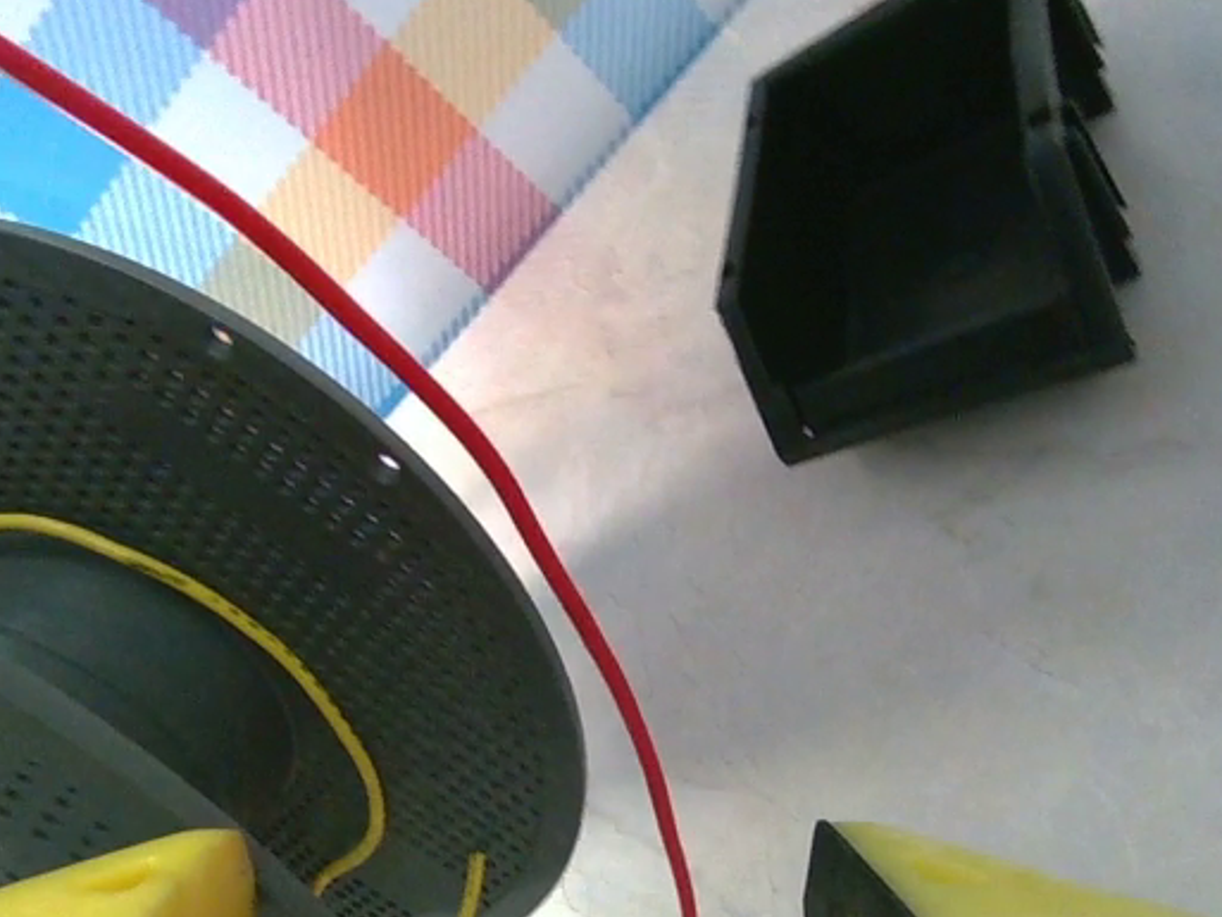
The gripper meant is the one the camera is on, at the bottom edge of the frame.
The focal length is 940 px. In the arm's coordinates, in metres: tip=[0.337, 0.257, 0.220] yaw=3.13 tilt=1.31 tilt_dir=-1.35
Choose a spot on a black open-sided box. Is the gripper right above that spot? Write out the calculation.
Black open-sided box: at (930, 208)
Spot straight below the gripper: below the picture
Gap right in the picture ~ 0.062 m
Gap up in the picture ~ 0.342 m
Picture right, in the arm's axes = (cos(yaw), sin(yaw)) = (cos(3.13), sin(3.13)) = (-1.000, 0.012)
Picture up, in the arm's axes = (-sin(yaw), cos(yaw)) = (-0.012, -1.000)
Move = gap right * picture right + gap up * picture up = 0.062 * (-1.000, 0.012) + 0.342 * (-0.012, -1.000) = (-0.066, -0.341) m
Goal = tip + move = (0.337, 0.257) + (-0.066, -0.341) = (0.271, -0.084) m
Length of the move = sqrt((-0.066)**2 + (-0.341)**2) = 0.347 m
Lined up (within 0.02 m)? 0.347 >= 0.02, so no
